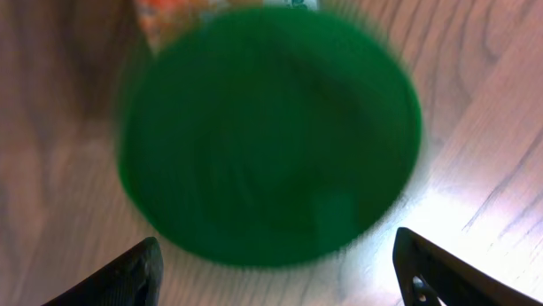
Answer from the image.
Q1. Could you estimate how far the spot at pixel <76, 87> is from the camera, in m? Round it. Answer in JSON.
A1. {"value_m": 0.14}

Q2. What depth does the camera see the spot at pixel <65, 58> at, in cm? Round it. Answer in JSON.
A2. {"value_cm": 14}

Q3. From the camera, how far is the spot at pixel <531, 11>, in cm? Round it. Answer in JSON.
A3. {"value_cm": 15}

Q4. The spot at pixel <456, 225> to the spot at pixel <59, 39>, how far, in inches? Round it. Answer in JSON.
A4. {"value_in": 10}

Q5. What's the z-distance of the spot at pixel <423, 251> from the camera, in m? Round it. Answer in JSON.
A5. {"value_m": 0.07}

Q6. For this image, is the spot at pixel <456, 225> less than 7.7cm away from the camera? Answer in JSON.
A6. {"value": false}

